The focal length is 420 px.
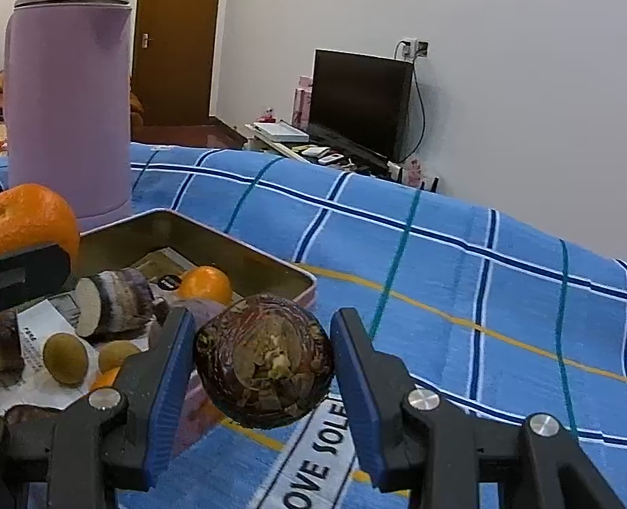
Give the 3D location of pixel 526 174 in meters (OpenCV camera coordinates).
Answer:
(0.772, -0.262, 1.343)

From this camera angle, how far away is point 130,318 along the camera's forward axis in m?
0.233

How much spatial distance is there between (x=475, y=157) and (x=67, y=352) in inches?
63.34

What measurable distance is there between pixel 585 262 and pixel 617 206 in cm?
101.3

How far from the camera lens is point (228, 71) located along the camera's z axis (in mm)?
3776

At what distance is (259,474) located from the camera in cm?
17.9

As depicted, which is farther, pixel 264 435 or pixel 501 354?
pixel 501 354

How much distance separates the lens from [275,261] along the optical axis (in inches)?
10.85

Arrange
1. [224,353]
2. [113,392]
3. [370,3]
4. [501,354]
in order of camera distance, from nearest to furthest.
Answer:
1. [113,392]
2. [224,353]
3. [501,354]
4. [370,3]

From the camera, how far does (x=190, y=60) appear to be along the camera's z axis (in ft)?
12.750

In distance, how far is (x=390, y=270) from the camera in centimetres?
33.9

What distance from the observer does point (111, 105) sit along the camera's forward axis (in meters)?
0.338

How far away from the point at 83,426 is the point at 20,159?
360mm

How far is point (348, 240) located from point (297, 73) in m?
2.592

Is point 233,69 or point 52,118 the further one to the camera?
point 233,69

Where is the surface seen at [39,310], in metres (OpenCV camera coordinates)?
(-0.182, 0.043, 0.238)

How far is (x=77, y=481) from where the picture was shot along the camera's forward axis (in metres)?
0.054

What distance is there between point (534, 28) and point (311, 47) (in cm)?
161.2

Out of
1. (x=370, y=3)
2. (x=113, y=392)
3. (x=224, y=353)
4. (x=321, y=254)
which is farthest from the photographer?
(x=370, y=3)

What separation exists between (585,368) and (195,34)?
14.651 ft

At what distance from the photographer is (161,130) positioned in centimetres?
382.1

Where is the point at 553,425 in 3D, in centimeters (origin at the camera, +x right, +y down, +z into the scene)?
(5.0, 3.6, 7.1)

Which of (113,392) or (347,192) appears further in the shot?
(347,192)
